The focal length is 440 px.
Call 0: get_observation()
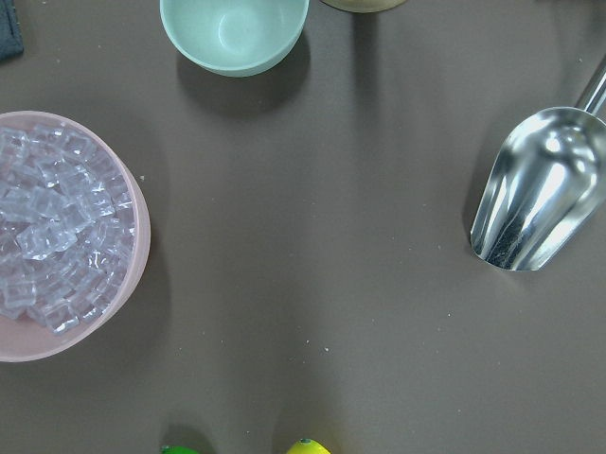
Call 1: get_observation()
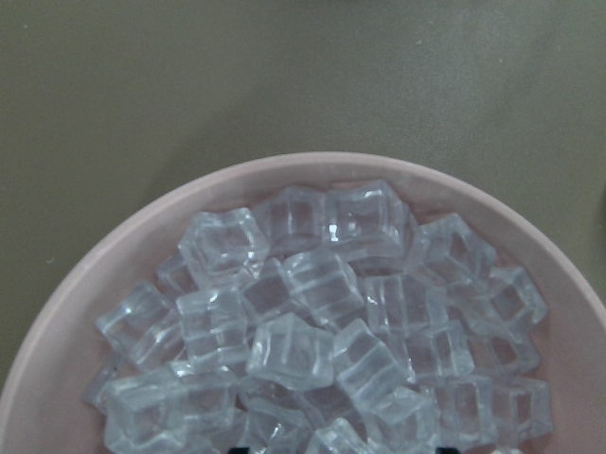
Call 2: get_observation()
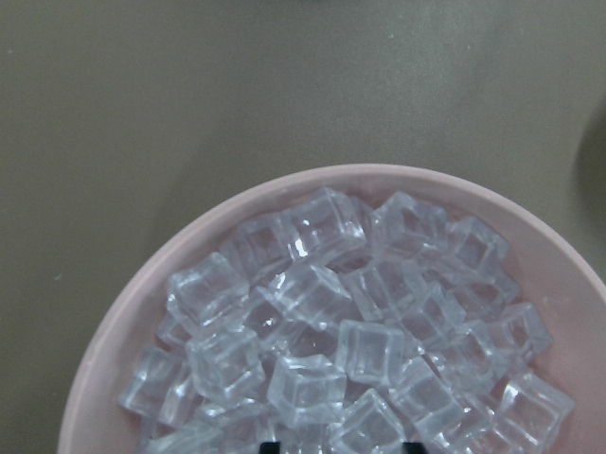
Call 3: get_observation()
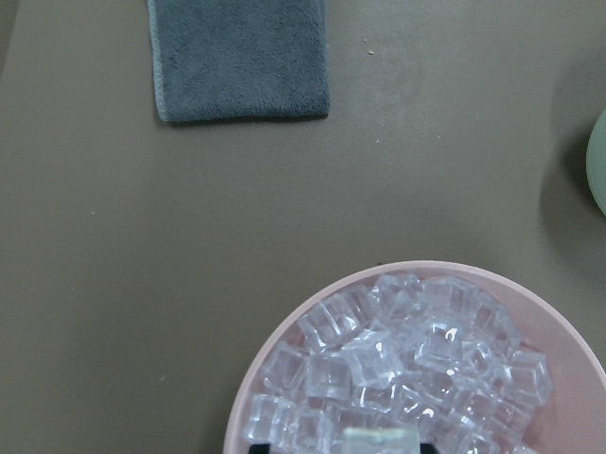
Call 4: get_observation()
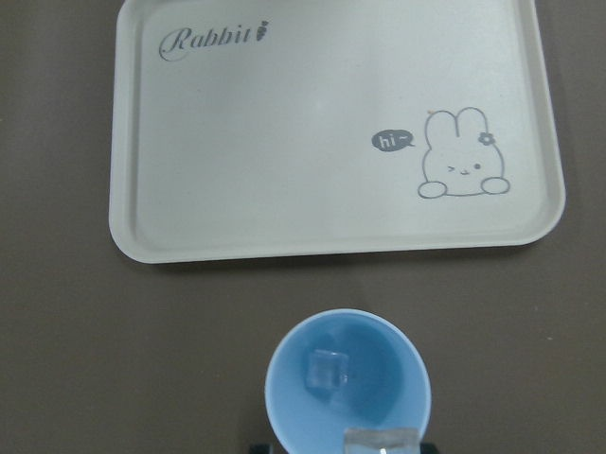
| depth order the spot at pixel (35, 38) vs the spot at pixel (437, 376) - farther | spot at pixel (35, 38) |
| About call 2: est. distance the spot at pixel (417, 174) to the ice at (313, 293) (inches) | 2.4 |
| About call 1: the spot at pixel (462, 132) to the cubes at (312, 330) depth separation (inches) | 3.0 |
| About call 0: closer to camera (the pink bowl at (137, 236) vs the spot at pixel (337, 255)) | pink bowl at (137, 236) |
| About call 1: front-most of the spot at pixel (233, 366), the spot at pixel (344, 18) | spot at pixel (233, 366) |
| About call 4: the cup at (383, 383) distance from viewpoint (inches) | 10.4 |
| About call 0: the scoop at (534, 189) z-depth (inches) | 15.1 |
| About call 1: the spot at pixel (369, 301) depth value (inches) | 6.5 |
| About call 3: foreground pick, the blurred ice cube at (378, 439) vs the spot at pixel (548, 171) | blurred ice cube at (378, 439) |
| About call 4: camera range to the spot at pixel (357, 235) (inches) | 11.7 |
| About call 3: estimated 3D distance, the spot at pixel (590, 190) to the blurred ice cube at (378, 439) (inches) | 10.1 |
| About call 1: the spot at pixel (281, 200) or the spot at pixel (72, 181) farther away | spot at pixel (72, 181) |
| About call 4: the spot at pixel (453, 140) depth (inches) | 11.9 |
